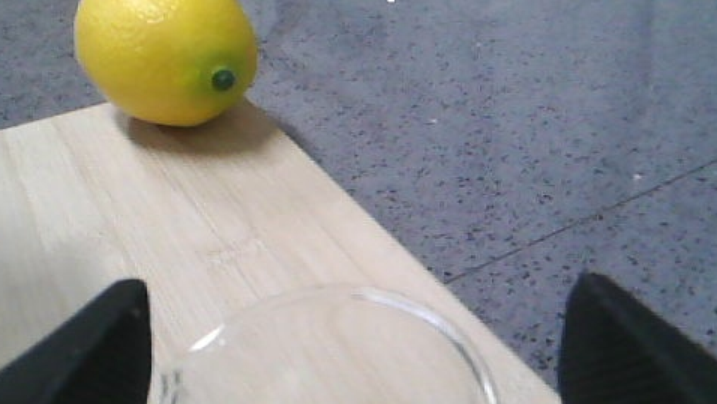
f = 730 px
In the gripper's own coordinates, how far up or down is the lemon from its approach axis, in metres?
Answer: up by 0.008 metres
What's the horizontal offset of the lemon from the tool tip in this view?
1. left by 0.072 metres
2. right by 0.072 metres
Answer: 1.
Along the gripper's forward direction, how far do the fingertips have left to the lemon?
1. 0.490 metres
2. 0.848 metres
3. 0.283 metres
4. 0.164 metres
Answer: 4.
